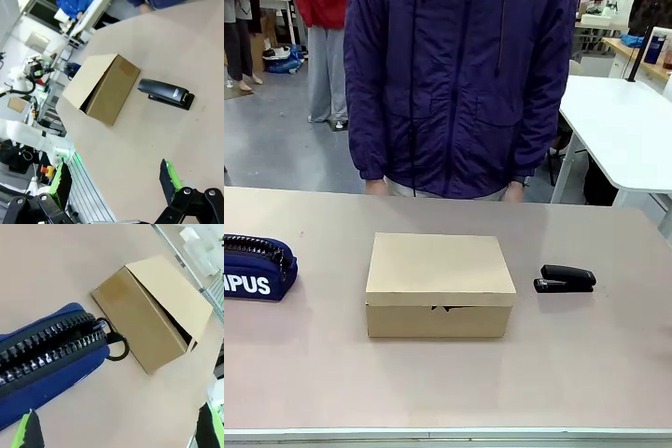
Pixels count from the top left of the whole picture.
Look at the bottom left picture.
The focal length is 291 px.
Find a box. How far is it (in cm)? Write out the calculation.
Location: (152, 313)
Endpoints: (126, 265), (188, 352)
Apparent size = √((188 − 126)² + (352 − 265)²) = 107 px
Real size ≈ 18.1 cm
Distance = focal length × real size ÷ apparent size = 291 × 18.1 ÷ 107 = 49.2 cm
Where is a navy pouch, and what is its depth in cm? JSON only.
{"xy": [21, 374], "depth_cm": 22.4}
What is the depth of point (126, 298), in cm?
49.4
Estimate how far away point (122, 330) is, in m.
0.52
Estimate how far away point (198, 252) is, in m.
2.08
